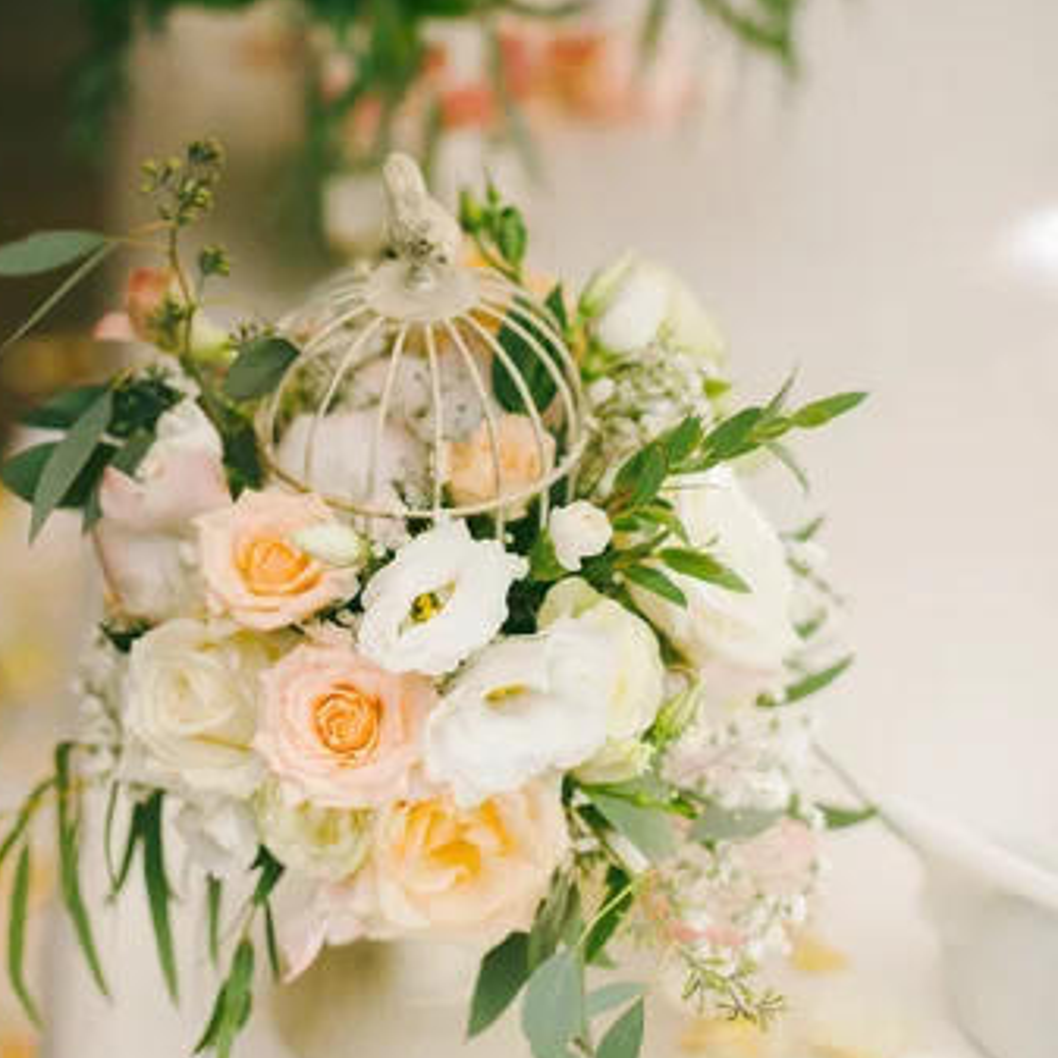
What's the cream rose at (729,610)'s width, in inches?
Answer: My estimate is 3 in.
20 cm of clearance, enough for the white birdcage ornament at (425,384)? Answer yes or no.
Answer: Yes.
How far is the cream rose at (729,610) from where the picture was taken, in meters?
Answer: That's 1.12 m.
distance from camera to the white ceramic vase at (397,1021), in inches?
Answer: About 48 in from the camera.
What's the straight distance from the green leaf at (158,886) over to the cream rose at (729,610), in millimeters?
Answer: It comes to 246 mm.
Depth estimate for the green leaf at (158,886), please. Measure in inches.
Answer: About 47 in.
